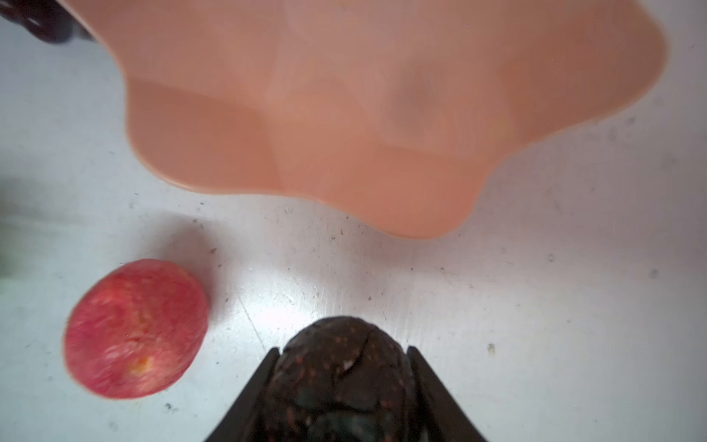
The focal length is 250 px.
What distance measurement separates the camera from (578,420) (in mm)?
185

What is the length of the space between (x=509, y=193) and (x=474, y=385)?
0.128m

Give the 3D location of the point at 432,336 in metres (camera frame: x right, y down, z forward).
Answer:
(0.061, 0.074, 0.170)

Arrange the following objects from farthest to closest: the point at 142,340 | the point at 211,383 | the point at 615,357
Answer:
the point at 615,357
the point at 211,383
the point at 142,340

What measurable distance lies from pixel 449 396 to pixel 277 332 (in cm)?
12.4

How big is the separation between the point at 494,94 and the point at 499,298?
12.3 cm

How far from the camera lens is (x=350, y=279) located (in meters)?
0.162

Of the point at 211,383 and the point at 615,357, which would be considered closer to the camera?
the point at 211,383

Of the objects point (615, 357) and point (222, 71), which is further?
point (615, 357)

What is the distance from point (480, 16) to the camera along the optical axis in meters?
0.143

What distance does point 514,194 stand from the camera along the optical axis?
0.166 metres

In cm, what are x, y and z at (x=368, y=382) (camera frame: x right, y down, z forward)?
(0.6, 3.8, 6.3)

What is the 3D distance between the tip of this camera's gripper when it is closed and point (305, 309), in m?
0.071

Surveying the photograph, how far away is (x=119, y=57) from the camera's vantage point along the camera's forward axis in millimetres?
94

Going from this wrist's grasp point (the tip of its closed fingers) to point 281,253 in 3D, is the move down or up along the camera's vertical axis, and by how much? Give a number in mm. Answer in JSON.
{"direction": "up", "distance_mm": 31}

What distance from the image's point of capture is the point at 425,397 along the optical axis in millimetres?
63

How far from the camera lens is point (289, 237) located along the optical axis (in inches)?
6.14

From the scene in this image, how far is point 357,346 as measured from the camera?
0.230ft

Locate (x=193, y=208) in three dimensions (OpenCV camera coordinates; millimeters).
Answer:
(-90, -7, 149)

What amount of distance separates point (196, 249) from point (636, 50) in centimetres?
23.3

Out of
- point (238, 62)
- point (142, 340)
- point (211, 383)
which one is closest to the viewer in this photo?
point (142, 340)

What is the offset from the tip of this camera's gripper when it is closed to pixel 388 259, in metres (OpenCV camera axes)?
(0.029, -0.027, 0.067)

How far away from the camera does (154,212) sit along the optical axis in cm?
14.7

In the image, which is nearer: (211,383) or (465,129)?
(465,129)

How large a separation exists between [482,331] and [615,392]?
0.386 feet

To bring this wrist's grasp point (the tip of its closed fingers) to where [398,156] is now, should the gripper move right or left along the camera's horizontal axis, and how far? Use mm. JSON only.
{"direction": "right", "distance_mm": 29}

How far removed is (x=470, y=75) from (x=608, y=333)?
200 millimetres
